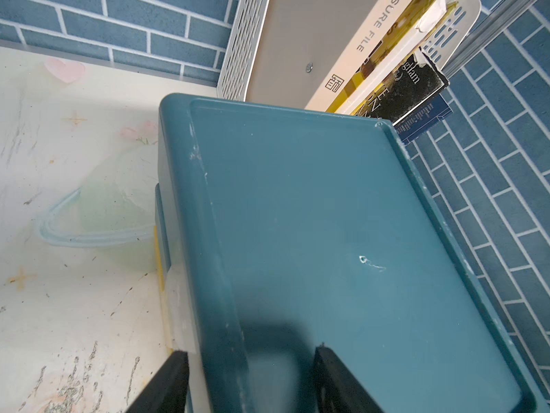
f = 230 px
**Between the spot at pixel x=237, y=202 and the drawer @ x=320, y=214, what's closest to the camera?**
spot at pixel x=237, y=202

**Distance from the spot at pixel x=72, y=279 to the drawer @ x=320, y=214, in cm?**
29.0

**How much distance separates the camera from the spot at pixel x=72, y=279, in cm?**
23.8

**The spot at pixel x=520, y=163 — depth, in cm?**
58.0

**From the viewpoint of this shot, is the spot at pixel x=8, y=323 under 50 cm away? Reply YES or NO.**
YES

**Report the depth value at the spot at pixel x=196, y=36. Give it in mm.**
431

